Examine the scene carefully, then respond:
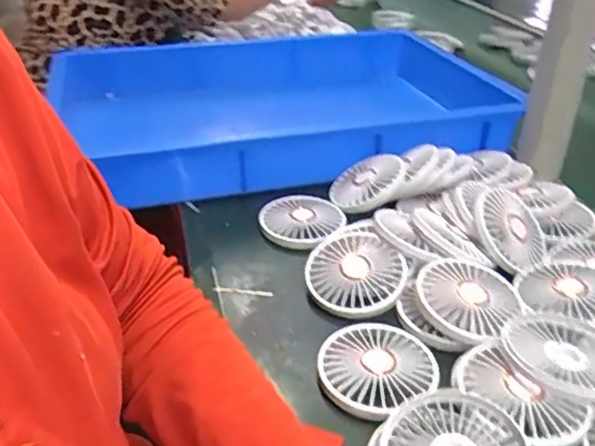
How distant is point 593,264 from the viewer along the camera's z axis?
1.739 feet

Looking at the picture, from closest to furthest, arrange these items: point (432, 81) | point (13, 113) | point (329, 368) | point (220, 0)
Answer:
point (13, 113) < point (329, 368) < point (432, 81) < point (220, 0)

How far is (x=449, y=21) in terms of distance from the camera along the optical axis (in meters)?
1.48

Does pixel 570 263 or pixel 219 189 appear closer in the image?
pixel 570 263

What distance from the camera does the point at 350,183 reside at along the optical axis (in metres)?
0.64

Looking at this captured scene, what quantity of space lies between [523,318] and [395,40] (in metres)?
0.63

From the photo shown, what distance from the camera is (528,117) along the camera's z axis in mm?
705

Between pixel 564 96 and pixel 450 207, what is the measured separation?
0.23 meters

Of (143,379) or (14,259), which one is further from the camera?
(143,379)

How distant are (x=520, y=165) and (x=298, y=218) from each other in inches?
10.70

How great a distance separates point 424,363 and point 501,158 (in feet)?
1.09

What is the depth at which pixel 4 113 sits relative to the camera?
259 millimetres

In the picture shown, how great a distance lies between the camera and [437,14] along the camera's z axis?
1.53 meters

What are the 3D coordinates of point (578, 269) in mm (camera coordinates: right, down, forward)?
(248, 41, 519)

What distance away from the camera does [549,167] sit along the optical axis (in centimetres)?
70.0

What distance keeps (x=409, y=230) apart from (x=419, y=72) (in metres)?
0.45

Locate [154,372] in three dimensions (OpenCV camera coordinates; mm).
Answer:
(-86, 90, 356)

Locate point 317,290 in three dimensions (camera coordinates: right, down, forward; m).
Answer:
(0.017, 0.059, 0.511)

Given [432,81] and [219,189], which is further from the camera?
[432,81]

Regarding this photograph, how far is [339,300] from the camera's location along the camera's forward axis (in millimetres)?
504

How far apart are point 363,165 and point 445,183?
0.09 meters

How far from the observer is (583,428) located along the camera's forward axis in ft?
1.26

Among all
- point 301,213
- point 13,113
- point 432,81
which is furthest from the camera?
point 432,81
